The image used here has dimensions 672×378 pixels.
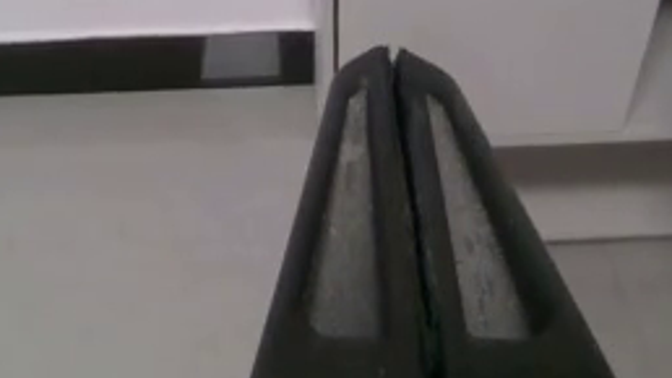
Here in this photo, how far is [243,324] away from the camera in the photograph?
724 millimetres

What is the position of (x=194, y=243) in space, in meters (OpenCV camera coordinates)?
(-0.129, 0.048, 0.779)

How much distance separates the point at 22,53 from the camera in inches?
34.13

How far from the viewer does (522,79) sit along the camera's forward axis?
2.096 feet

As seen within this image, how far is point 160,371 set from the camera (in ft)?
2.287

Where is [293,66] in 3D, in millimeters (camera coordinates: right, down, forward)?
(-46, -131, 904)

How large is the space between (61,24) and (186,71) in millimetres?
135

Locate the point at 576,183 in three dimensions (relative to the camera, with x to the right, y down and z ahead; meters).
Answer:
(0.222, -0.006, 0.794)

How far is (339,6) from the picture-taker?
0.573m

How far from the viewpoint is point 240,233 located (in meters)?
0.788

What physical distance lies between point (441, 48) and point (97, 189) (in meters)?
0.382

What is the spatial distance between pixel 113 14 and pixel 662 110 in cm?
53.1

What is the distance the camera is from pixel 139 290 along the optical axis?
2.453 ft

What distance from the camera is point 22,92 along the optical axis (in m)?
0.896

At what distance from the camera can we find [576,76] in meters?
0.643
